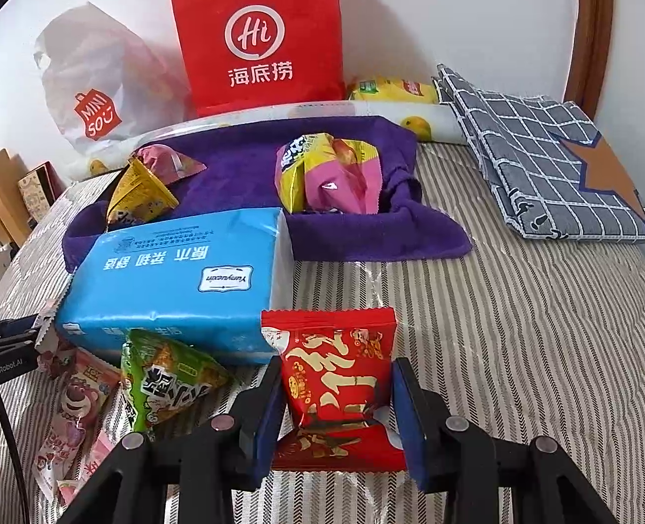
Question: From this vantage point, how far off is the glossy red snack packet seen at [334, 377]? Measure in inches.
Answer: The depth is 3.7 inches.

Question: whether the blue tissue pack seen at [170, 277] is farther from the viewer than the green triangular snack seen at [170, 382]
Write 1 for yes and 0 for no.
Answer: 1

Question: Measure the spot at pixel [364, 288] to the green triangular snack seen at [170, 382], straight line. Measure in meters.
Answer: Straight line: 0.139 meters.

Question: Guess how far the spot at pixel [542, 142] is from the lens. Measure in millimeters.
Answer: Depth: 306 millimeters.

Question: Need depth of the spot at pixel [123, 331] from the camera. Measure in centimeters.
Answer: The spot at pixel [123, 331] sits about 14.1 centimeters away.

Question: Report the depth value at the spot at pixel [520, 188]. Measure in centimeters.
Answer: It's about 23.5 centimeters away.

